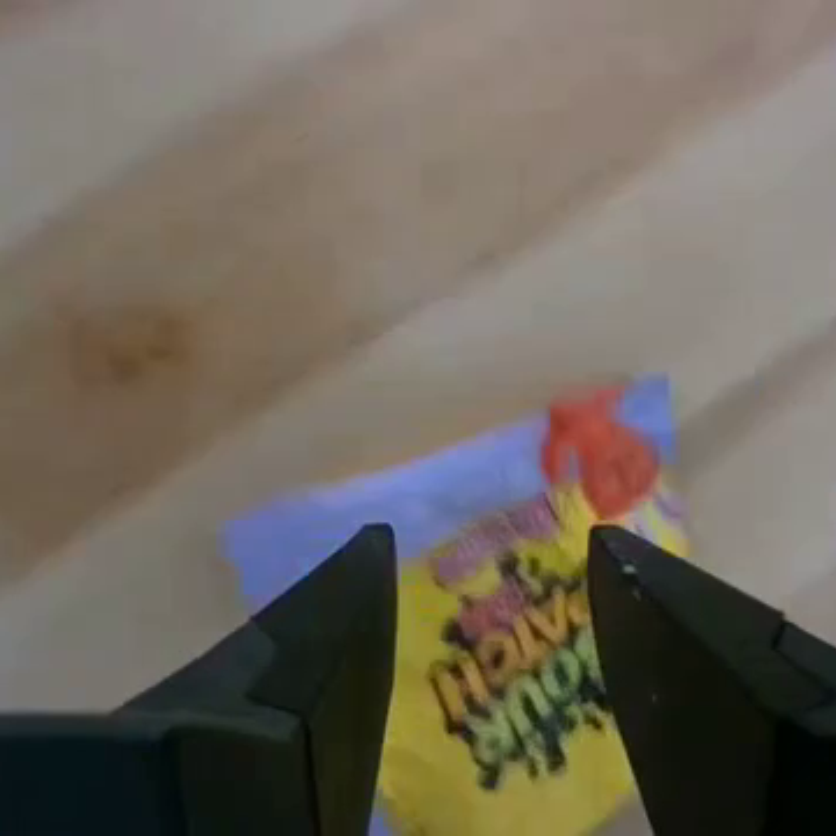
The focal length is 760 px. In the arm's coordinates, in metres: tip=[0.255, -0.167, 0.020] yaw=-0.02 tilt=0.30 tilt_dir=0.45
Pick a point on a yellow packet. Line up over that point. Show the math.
Yellow packet: pixel (505, 639)
Where the gripper would land: (451, 509)
Offset right in the picture ~ 0.008 m
Offset up in the picture ~ -0.024 m
Picture right, in the arm's axes = (cos(yaw), sin(yaw)) = (cos(-0.02), sin(-0.02)) = (1.000, -0.020)
Picture up, in the arm's axes = (-sin(yaw), cos(yaw)) = (0.020, 1.000)
Move = offset right * picture right + offset up * picture up = 0.008 * (1.000, -0.020) + (-0.024) * (0.020, 1.000) = (0.008, -0.024) m
New position = tip + move = (0.255, -0.167) + (0.008, -0.024) = (0.263, -0.191) m
Length of the move = sqrt(0.008**2 + (-0.024)**2) = 0.025 m
Lined up to begin with (within 0.02 m)? 0.025 >= 0.02, so no
